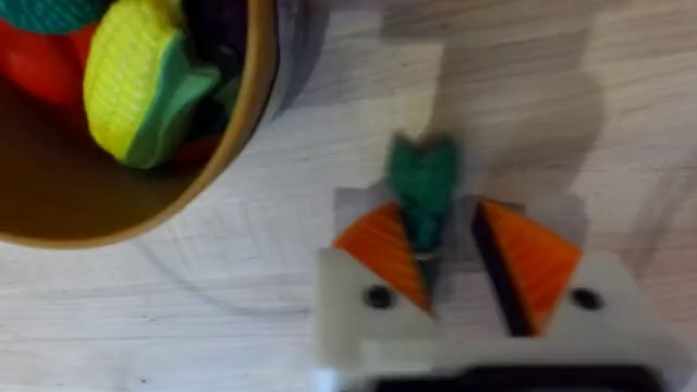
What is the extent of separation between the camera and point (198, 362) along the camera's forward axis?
261 millimetres

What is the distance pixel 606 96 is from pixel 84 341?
1.100ft

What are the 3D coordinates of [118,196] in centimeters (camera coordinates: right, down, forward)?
(-8.3, -0.1, 14.4)

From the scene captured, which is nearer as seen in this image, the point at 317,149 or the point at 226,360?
the point at 317,149

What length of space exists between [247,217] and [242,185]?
0.060 feet

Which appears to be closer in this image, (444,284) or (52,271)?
(444,284)

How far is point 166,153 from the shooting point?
139mm

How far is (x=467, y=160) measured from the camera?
0.19 metres

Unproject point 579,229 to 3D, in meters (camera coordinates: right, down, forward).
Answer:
(0.117, 0.015, 0.198)

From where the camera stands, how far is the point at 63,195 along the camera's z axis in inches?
5.53

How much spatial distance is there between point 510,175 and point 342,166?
82 millimetres

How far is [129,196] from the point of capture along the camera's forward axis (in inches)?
5.63

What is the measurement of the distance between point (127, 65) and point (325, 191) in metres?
0.12

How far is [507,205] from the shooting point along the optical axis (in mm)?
198

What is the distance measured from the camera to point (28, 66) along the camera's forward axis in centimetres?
13.8

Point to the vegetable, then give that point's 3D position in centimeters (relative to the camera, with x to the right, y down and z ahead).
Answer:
(423,191), at (3.7, -0.4, 19.1)

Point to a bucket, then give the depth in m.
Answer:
(245,129), 0.108 m

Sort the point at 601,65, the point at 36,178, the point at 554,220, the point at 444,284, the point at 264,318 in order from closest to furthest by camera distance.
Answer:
the point at 36,178, the point at 601,65, the point at 554,220, the point at 444,284, the point at 264,318

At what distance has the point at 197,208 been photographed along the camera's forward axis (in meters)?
0.22
